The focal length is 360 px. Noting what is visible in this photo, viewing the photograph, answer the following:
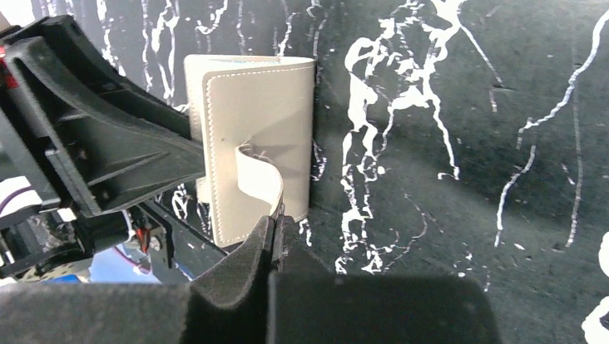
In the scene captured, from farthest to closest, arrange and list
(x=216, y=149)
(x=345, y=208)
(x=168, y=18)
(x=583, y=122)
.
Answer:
1. (x=168, y=18)
2. (x=345, y=208)
3. (x=216, y=149)
4. (x=583, y=122)

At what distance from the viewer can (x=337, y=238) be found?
0.25 meters

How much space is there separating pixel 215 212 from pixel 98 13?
12.31 inches

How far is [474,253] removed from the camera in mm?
191

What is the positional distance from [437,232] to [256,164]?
106mm

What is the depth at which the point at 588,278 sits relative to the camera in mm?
161

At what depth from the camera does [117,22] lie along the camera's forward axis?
1.189 feet

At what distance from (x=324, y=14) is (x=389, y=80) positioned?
0.06m

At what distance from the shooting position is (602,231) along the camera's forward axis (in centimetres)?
15.3

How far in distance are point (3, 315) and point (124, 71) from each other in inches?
16.12

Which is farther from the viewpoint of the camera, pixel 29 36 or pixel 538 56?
pixel 29 36

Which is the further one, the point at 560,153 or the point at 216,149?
the point at 216,149

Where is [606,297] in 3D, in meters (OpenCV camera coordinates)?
(0.132, 0.055, 0.158)

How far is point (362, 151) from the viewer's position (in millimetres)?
218

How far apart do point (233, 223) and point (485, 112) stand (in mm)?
148

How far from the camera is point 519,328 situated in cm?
18.7

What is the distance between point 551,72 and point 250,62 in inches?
5.63

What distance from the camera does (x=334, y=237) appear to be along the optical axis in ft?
0.83

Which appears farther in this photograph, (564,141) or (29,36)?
(29,36)

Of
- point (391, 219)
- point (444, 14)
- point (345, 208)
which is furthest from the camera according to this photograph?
point (345, 208)

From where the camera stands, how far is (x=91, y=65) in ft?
0.69

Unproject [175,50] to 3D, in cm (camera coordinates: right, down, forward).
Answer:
(-11.3, -10.6, 31.3)

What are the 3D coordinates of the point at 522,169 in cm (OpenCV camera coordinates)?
(9.9, -0.1, 16.6)
